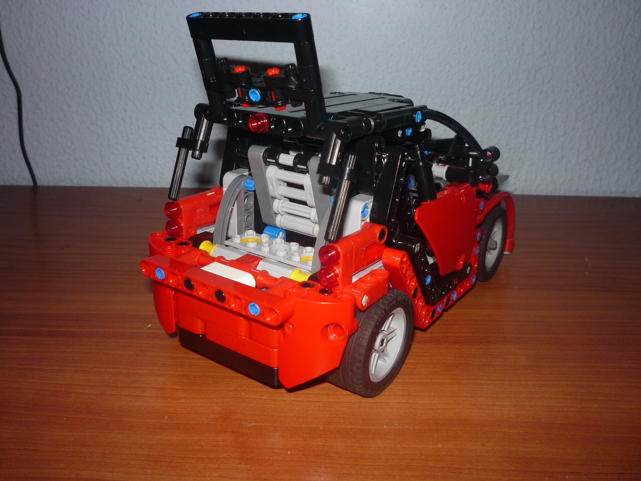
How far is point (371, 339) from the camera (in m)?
0.225
